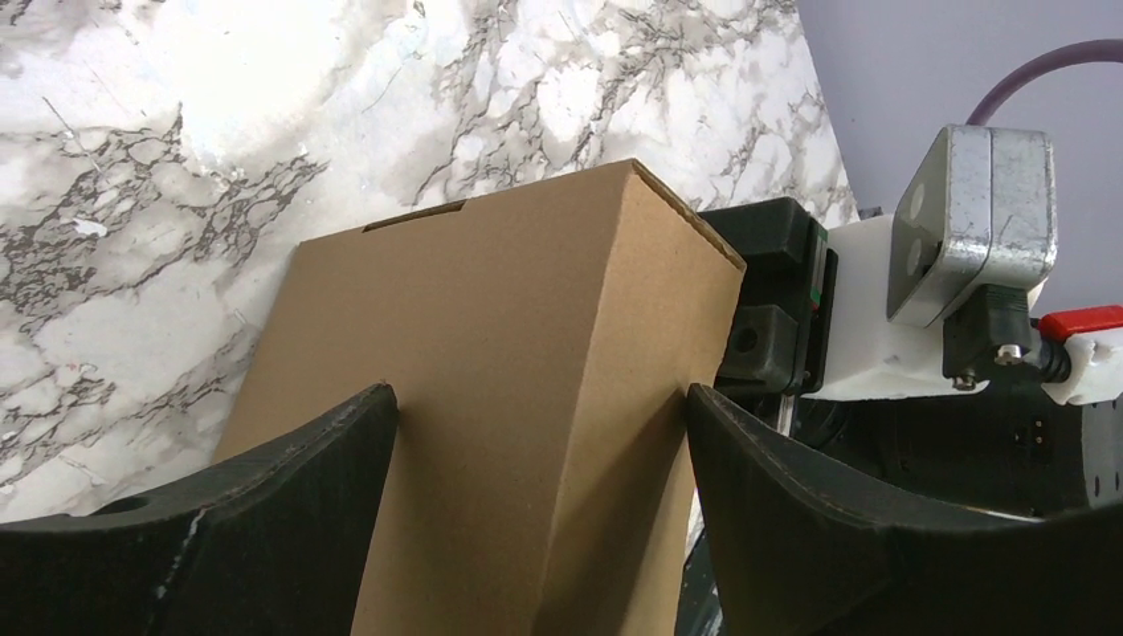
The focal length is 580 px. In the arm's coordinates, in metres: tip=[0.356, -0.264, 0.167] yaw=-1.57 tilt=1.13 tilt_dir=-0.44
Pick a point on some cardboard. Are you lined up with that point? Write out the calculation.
Cardboard: pixel (531, 301)
Spot straight below the gripper: (538, 397)
Error right in the image ≈ -0.011 m
Error up in the image ≈ 0.023 m
Image right, in the arm's axes = (cos(yaw), sin(yaw)) = (cos(-1.57), sin(-1.57)) = (0.001, -1.000)
Image up, in the arm's axes = (-sin(yaw), cos(yaw)) = (1.000, 0.001)
Move = error right × image right + error up × image up = -0.011 × (0.001, -1.000) + 0.023 × (1.000, 0.001) = (0.023, 0.011) m
New position = tip + move = (0.356, -0.264) + (0.023, 0.011) = (0.379, -0.253) m
Distance to move = √(0.023² + 0.011²) = 0.025 m
Lined up (within 0.02 m)? 0.025 ≥ 0.02, so no
